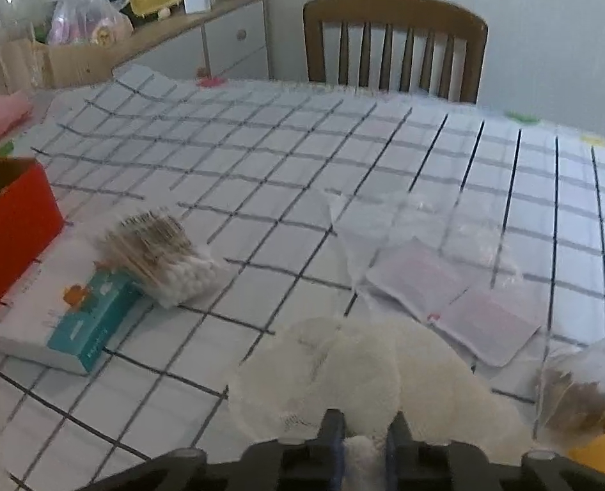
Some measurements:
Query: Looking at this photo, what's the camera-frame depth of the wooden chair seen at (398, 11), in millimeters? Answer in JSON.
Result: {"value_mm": 965}
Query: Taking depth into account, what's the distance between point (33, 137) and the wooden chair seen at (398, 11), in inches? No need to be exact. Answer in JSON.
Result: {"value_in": 31}
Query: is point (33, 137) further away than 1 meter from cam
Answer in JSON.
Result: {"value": false}
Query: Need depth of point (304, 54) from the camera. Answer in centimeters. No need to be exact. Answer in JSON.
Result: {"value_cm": 121}
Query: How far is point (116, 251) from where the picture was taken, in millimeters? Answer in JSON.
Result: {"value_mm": 280}
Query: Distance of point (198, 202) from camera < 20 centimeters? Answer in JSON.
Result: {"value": false}
